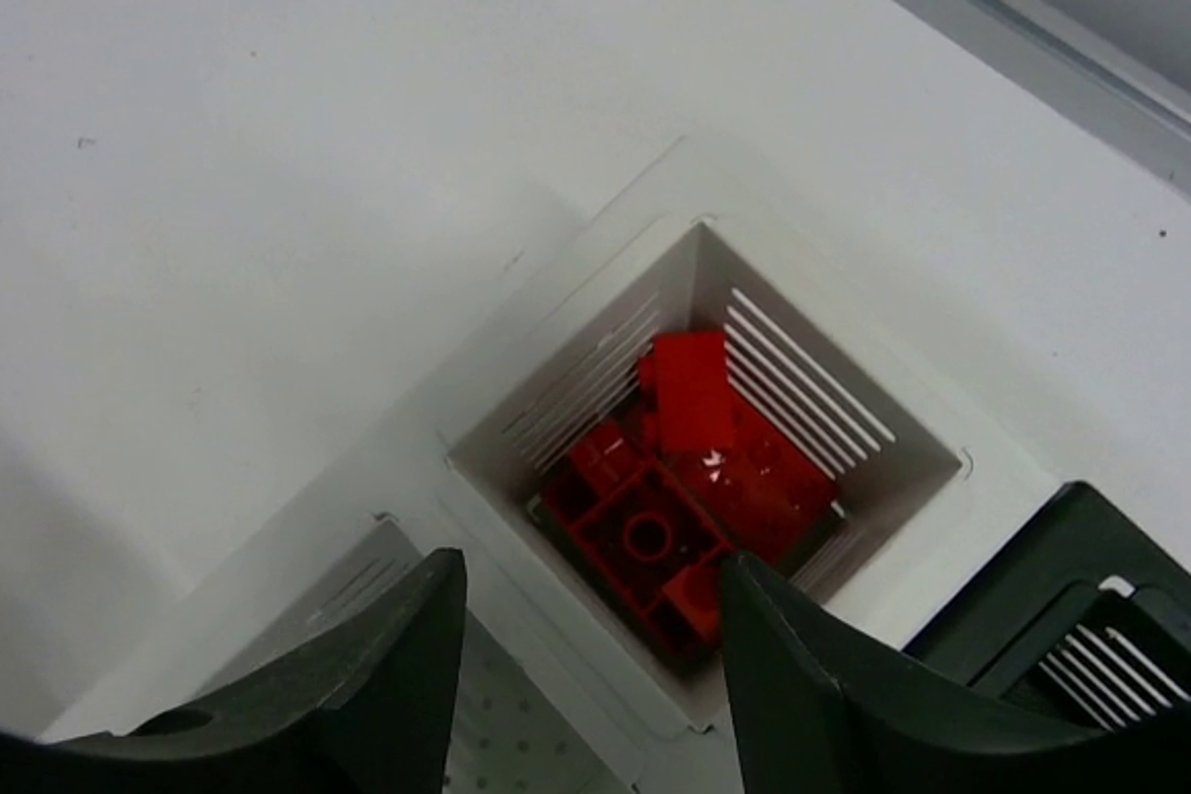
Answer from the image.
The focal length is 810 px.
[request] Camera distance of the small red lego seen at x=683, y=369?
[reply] 0.217 m
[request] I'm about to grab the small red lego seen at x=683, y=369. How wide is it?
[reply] 0.024 m
